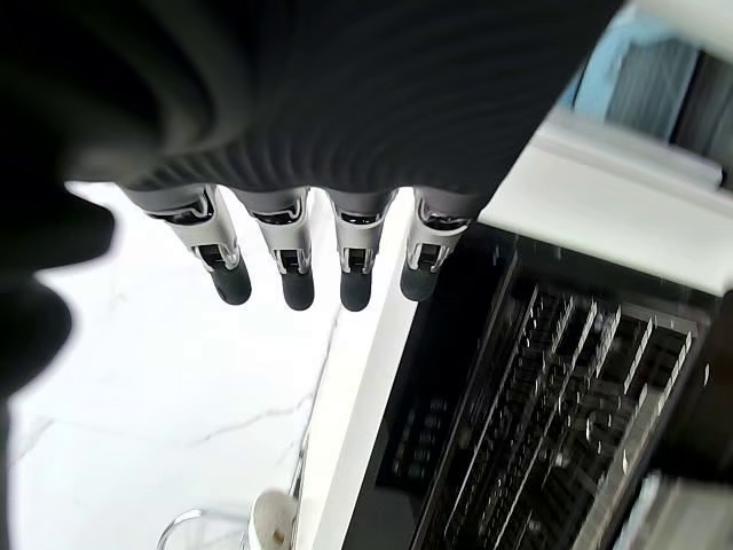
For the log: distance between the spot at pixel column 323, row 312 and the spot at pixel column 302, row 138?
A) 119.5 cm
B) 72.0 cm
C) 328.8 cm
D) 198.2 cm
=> B)
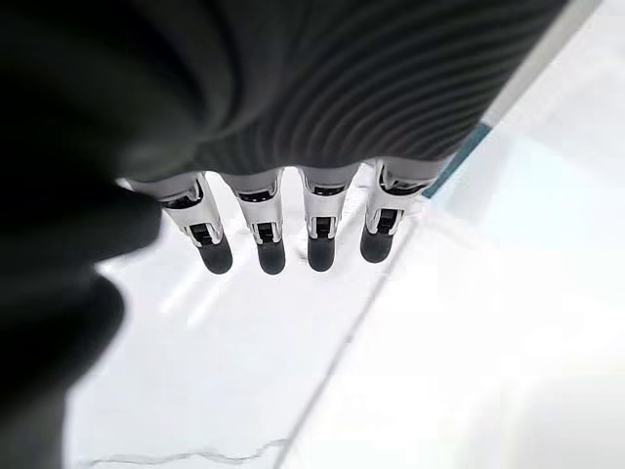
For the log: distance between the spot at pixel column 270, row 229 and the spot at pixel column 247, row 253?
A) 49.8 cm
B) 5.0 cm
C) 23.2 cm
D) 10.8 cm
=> A)
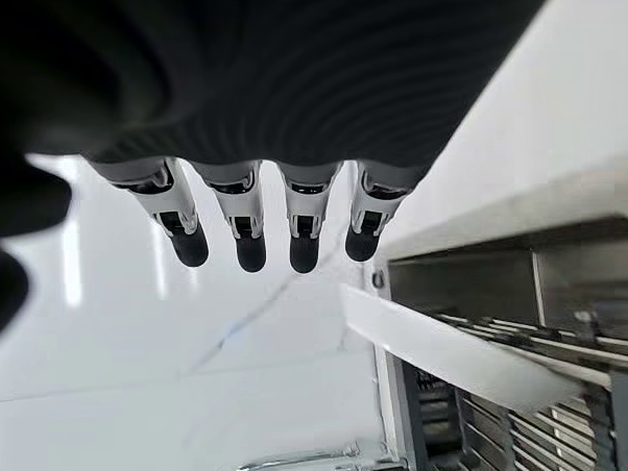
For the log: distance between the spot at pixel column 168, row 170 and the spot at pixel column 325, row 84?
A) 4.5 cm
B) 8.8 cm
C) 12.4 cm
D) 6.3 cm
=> D)
